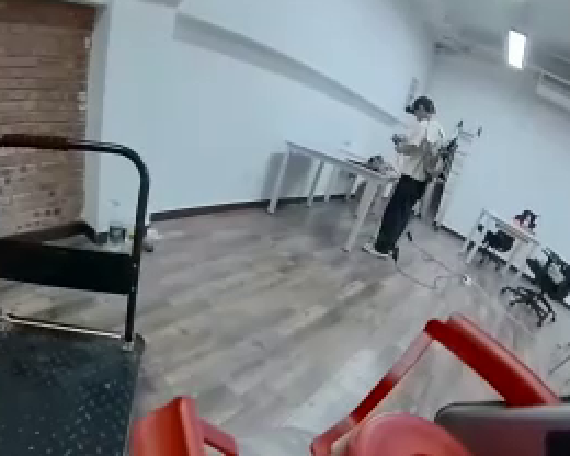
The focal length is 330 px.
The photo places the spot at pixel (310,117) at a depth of 3.8 metres.
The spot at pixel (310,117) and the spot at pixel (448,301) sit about 2.3 metres from each other.
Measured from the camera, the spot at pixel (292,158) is 3.8 metres away.
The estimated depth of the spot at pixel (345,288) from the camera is 2.6 metres.
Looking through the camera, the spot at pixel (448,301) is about 3.2 metres away.
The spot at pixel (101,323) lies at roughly 1.4 metres from the camera.
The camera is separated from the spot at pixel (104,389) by 0.8 metres.
